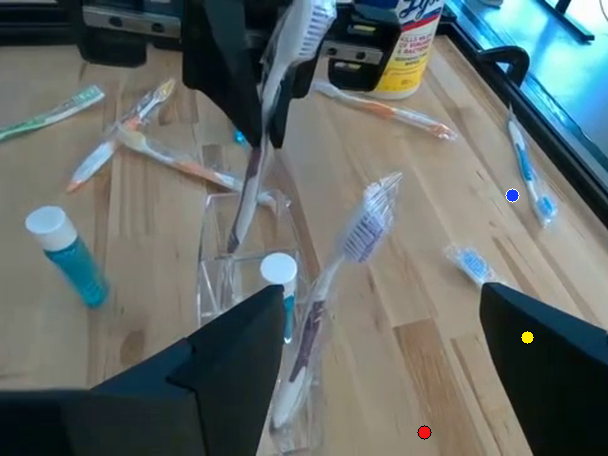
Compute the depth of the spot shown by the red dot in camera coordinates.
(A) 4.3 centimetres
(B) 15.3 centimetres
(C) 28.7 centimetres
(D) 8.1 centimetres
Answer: C
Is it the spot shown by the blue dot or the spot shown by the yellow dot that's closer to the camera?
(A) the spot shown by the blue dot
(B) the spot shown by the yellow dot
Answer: B
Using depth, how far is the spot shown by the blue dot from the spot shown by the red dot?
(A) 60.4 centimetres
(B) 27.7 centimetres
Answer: B
